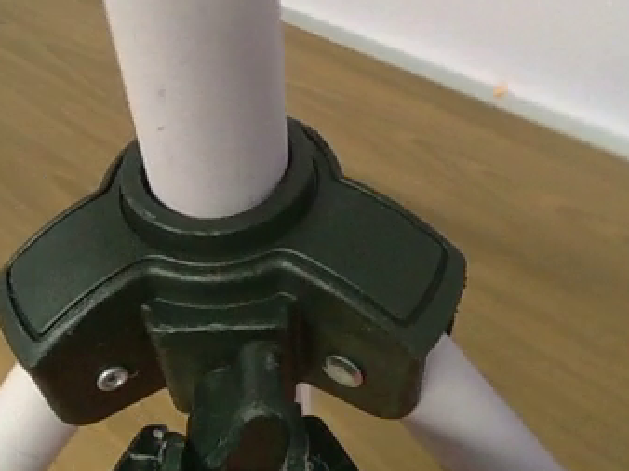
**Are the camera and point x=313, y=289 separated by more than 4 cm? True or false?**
True.

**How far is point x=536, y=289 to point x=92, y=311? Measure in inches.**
12.7 in.

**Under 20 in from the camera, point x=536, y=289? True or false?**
True.

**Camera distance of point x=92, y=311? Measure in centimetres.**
8.9 cm.

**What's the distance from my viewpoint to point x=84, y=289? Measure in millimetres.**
90 mm.

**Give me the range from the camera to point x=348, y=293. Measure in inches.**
3.5 in.

